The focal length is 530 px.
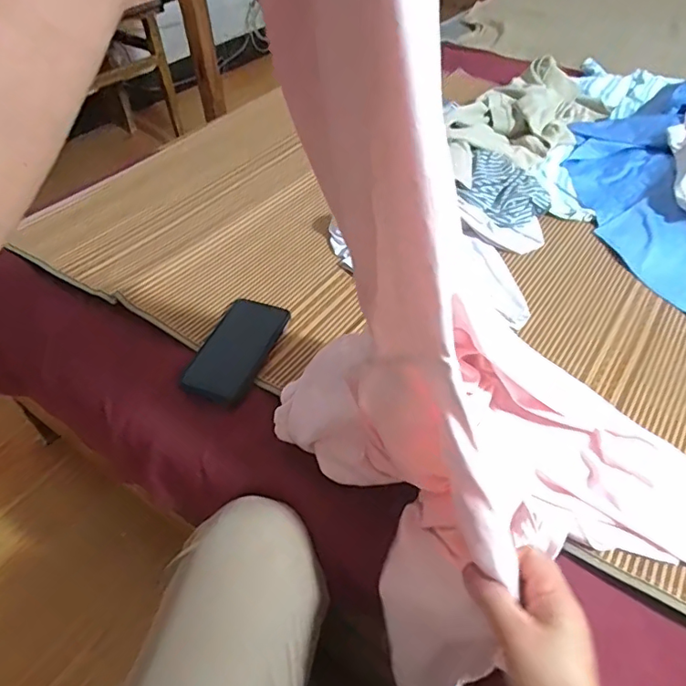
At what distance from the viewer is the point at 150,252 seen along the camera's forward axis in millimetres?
789

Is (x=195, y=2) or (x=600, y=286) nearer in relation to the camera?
(x=600, y=286)

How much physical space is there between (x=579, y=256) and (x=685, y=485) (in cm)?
39.2

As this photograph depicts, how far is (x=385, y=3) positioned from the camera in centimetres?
28.3

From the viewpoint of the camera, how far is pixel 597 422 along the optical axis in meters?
0.54

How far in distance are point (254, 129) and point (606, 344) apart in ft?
2.52

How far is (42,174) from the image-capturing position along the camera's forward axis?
9.75 inches

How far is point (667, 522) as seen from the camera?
466 mm

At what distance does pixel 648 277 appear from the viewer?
740mm

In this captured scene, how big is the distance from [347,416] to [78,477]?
0.79 m

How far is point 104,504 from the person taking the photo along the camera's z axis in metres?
0.98

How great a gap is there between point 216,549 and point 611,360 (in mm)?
490

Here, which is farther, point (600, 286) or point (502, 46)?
point (502, 46)

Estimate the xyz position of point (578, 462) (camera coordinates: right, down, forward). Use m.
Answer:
(0.231, 0.118, 0.515)

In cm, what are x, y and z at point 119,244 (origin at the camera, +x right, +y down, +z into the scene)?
(-34.0, -15.0, 79.7)

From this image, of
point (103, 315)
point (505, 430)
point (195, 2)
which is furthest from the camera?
point (195, 2)

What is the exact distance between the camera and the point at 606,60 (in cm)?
148.0

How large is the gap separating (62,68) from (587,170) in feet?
2.96

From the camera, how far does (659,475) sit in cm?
49.3

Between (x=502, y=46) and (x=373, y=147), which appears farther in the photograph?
(x=502, y=46)

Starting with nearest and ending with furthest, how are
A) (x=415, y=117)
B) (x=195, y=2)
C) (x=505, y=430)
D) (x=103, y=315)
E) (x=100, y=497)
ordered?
(x=415, y=117) → (x=505, y=430) → (x=103, y=315) → (x=100, y=497) → (x=195, y=2)

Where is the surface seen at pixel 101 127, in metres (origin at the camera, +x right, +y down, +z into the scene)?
(-0.997, -0.891, 2.169)

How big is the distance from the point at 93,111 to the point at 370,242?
7.102 ft
